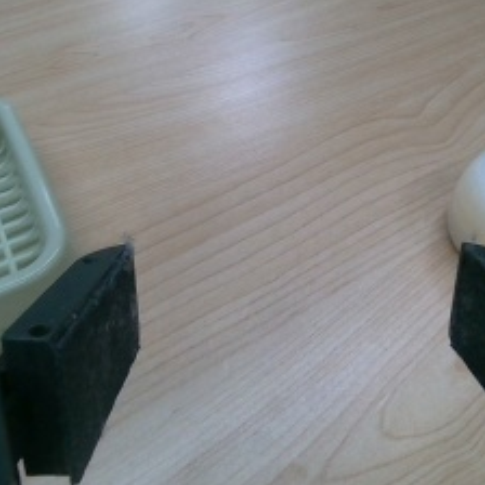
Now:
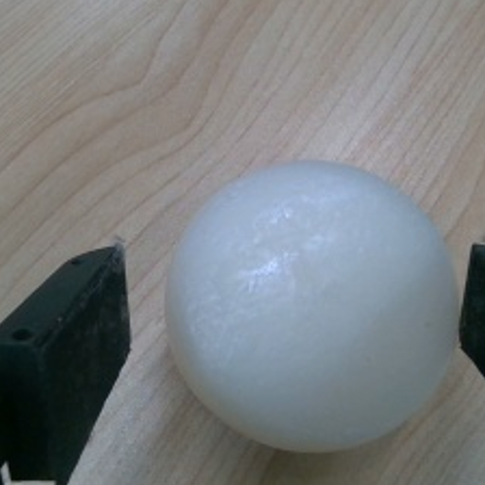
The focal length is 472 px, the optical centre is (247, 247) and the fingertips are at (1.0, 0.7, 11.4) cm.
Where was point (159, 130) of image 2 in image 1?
[426, 139]
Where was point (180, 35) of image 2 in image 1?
[440, 102]
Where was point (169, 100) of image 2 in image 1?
[433, 128]
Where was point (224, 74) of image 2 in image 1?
[464, 124]
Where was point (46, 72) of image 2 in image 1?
[362, 100]
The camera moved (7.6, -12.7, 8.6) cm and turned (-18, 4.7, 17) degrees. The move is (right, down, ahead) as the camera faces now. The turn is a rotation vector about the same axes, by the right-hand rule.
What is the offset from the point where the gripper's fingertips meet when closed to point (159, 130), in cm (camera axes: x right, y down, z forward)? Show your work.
Same point in image 1: (426, 139)
Lens distortion: small
With the camera's turn undone = (426, 139) rotated by (18, -4.7, -17) degrees = (339, -79)
Parallax in y = -79 - 130 = -209 px
Pixels from centre = -79 - 247 = -326 px
Depth = (focal length * move down - pixels from centre * move ahead) / parallax = (472 * (-12.7) - (-326) * 8.6) / (-209) = (-5994.4 - (-2803.6)) / (-209) = -3190.8 / (-209) = 15.3 cm
Right of the camera = (x - centre x) * depth / focal length = (159 - 247) * 15.3 / 472 = -2.9 cm
Down from the camera = (y - centre y) * depth / focal length = (130 - 247) * 15.3 / 472 = -3.8 cm
Offset = (right, down, depth) - fingertips = (-2.9, -3.8, 15.3) - (1.0, 0.7, 11.4) = (-3.9, -4.5, 3.9) cm
Between the fingers? no
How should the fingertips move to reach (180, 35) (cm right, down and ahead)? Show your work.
Same point in image 1: (440, 102)
Lens distortion: small
With the camera's turn undone = (440, 102) rotated by (18, -4.7, -17) degrees = (345, -132)
Parallax in y = -132 - 35 = -167 px
Pixels from centre = -132 - 247 = -379 px
Depth = (focal length * move down - pixels from centre * move ahead) / parallax = (472 * (-12.7) - (-379) * 8.6) / (-167) = (-5994.4 - (-3259.4)) / (-167) = -2735 / (-167) = 16.4 cm
Right of the camera = (x - centre x) * depth / focal length = (180 - 247) * 16.4 / 472 = -2.3 cm
Down from the camera = (y - centre y) * depth / focal length = (35 - 247) * 16.4 / 472 = -7.4 cm
Offset = (right, down, depth) - fingertips = (-2.3, -7.4, 16.4) - (1.0, 0.7, 11.4) = (-3.3, -8.1, 5.0) cm
Between the fingers? no
